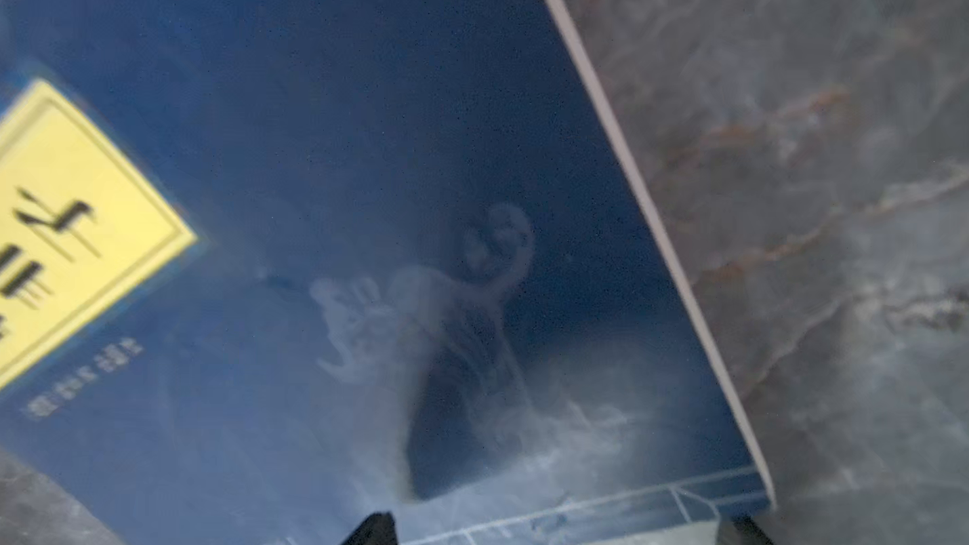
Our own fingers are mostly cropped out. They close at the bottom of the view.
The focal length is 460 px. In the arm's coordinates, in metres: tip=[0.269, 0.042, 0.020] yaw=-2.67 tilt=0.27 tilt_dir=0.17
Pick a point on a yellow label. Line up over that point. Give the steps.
Yellow label: pixel (49, 227)
Where the gripper would land: (553, 519)
Gap right in the picture ~ -0.094 m
Gap up in the picture ~ 0.058 m
Picture right, in the arm's axes = (cos(yaw), sin(yaw)) = (cos(-2.67), sin(-2.67)) = (-0.891, -0.454)
Picture up, in the arm's axes = (-sin(yaw), cos(yaw)) = (0.454, -0.891)
Move = gap right * picture right + gap up * picture up = -0.094 * (-0.891, -0.454) + 0.058 * (0.454, -0.891) = (0.110, -0.009) m
Target = tip + move = (0.269, 0.042) + (0.110, -0.009) = (0.379, 0.033) m
Distance to move = sqrt(0.110**2 + (-0.009)**2) = 0.110 m
Lined up already (within 0.02 m)? 0.110 >= 0.02, so no
